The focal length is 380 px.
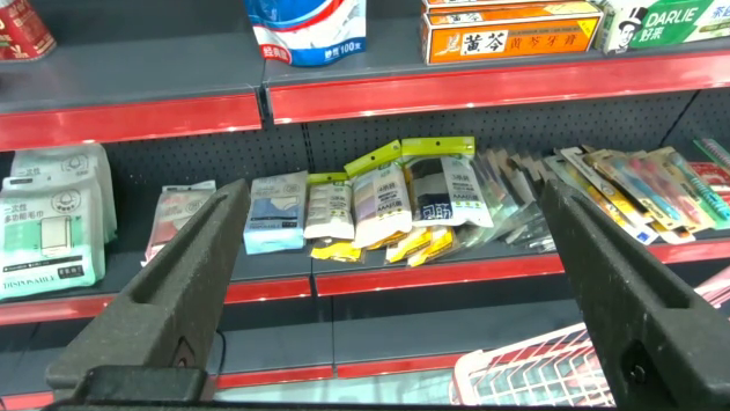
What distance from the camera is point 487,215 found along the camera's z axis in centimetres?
67.2

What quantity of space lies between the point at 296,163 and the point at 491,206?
436mm

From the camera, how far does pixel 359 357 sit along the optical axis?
1003 millimetres

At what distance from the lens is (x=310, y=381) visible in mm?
1050

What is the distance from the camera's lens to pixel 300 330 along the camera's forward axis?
1050mm

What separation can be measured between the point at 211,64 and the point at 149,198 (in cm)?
54.7

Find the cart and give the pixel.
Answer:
(539, 368)

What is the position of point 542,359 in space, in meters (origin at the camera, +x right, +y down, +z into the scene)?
(0.442, 0.386, 0.951)

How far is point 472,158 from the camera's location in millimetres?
787

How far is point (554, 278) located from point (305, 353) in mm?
749

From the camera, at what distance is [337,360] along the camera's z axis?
3.282 feet

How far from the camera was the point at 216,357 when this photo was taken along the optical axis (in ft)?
3.291

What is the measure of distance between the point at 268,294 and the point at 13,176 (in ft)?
1.882

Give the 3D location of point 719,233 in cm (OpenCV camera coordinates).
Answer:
(73.7, 5.8, 79.6)

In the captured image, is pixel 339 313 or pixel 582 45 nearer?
pixel 582 45

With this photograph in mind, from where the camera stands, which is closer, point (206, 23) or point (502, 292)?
point (206, 23)

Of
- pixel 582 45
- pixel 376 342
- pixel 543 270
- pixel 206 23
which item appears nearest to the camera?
pixel 582 45

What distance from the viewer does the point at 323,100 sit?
1.334 feet
